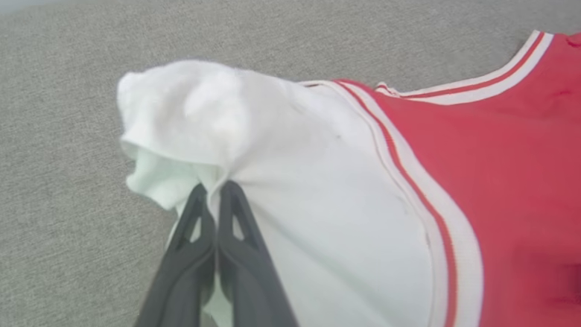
Prompt: Need depth of pixel (532, 58) from the camera. In inches, please. Leave out the unit.
Response: 11.3

Prompt: Give me the depth of pixel (360, 52). In inches, please. Leave out the unit.
Response: 10.6

Prompt: Calculate the distance from pixel (360, 52) to pixel (263, 304). In inches, please. Leave out the unit.
Response: 9.2

Prompt: Check the photo: how much farther is pixel (41, 118) than pixel (263, 304)? In inches, please. Leave out the unit.
Response: 5.3

Prompt: Give me the direct distance from pixel (27, 283) to pixel (532, 58). In inches, please. Leave out the unit.
Response: 14.0

Prompt: Find the distance between pixel (434, 63) and pixel (163, 10). In inches, please. Leave out the unit.
Response: 8.1

Prompt: Depth estimate for pixel (27, 283), please. In inches, please. Leave out the unit.
Response: 6.1

Prompt: What's the depth of pixel (163, 10) in this frame? In inches, please. Leave out the unit.
Response: 10.8

